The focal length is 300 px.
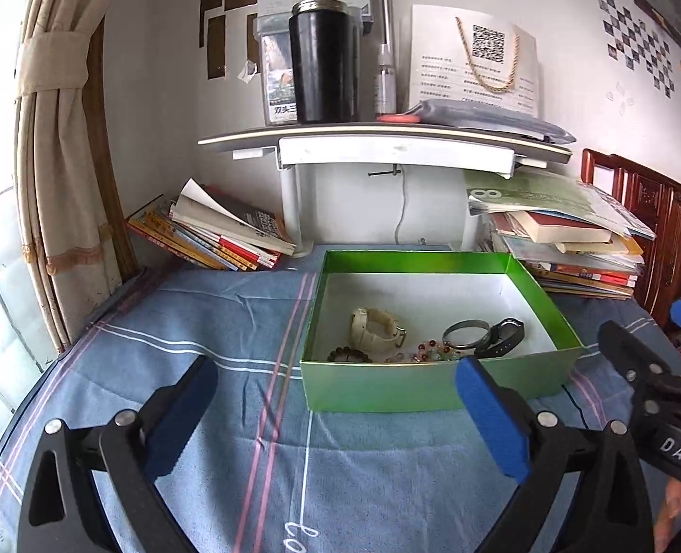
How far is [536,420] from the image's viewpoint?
0.211 feet

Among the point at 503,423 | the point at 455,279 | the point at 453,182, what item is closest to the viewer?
the point at 503,423

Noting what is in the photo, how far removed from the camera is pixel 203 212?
0.43 meters

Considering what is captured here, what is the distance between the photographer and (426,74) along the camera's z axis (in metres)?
0.36

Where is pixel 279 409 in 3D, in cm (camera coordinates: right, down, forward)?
(-5.9, 13.2, 26.6)

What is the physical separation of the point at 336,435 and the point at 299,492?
65 mm

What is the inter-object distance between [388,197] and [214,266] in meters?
0.36

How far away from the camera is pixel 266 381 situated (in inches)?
11.64

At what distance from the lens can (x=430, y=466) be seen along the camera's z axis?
20.6 centimetres

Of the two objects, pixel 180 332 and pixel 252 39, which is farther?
pixel 252 39

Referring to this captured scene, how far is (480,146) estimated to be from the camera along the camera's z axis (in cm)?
25.1

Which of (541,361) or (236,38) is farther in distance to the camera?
(236,38)

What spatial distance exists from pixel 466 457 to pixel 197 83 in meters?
0.74

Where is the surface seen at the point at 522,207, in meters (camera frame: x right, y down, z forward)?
(0.224, -0.084, 0.305)

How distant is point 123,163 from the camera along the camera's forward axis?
41.2 centimetres

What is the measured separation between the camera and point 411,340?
345 mm

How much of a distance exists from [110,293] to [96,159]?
233 mm
